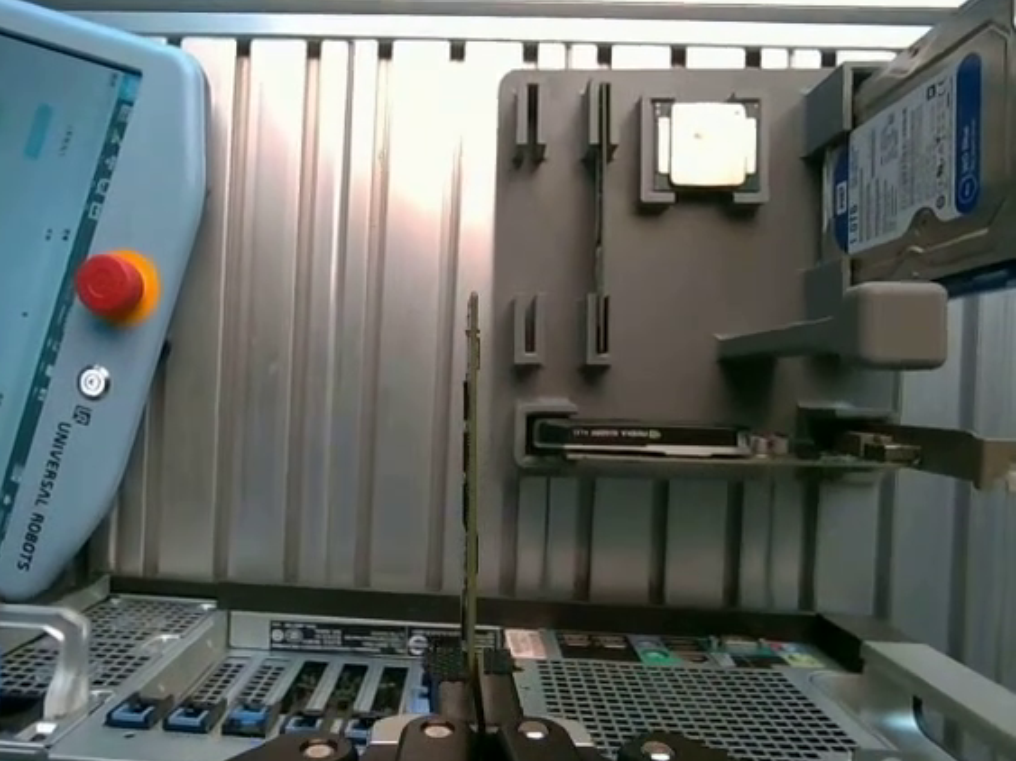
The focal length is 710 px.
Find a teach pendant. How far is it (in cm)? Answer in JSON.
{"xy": [6, 280], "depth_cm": 36.5}
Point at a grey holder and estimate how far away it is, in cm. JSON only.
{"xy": [674, 352], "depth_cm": 37.3}
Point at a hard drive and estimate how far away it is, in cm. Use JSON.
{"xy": [926, 154], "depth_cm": 28.2}
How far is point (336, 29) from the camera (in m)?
0.39
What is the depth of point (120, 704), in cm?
26.1
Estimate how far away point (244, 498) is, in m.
0.39
